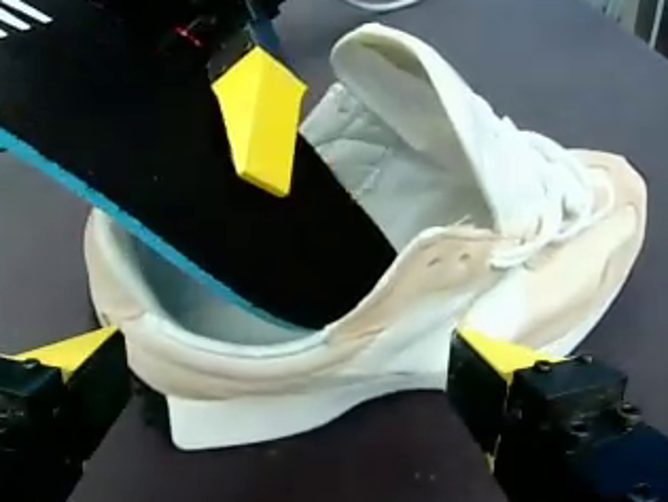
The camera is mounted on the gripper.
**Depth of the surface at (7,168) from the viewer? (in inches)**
14.2 in

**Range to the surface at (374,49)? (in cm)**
14.1 cm

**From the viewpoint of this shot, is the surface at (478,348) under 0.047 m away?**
nope

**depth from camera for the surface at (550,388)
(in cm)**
7.3 cm

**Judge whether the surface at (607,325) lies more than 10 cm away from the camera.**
yep

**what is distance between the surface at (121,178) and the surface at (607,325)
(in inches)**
9.8 in

